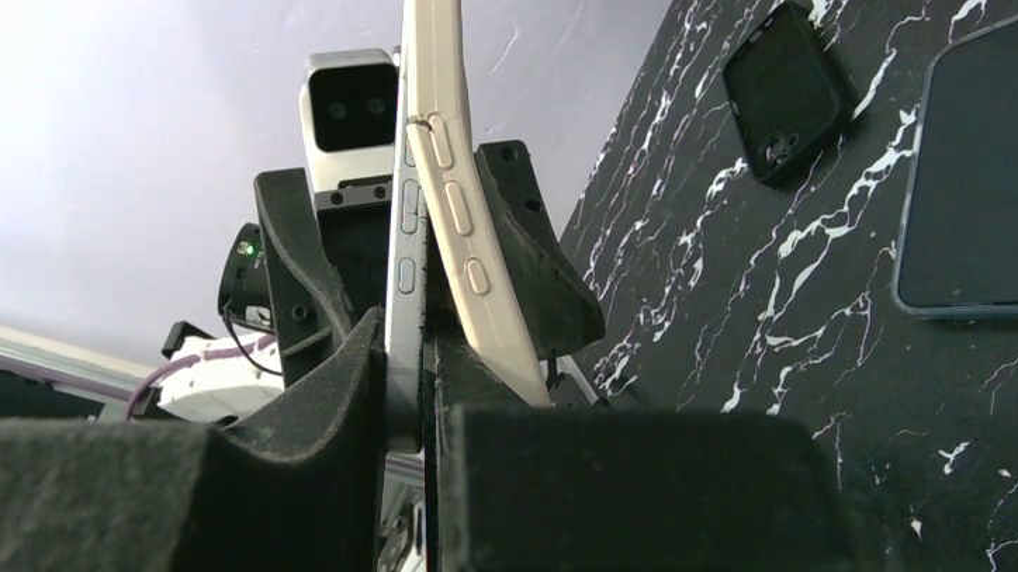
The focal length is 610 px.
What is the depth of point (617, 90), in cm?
74.7
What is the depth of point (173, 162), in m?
0.728
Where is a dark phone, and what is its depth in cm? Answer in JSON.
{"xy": [969, 190], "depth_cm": 28.2}
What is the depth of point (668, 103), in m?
0.606
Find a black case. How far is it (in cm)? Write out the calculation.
Position in the image: (789, 90)
Endpoints: (734, 120), (833, 64)
Size in the image = √((833 − 734)² + (120 − 64)²) = 114 px
Actual size ≈ 8.4 cm
Distance from the camera = focal length × actual size / size in the image = 610 × 8.4 / 114 = 44.9 cm
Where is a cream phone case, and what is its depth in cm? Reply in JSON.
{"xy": [463, 225], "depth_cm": 11.7}
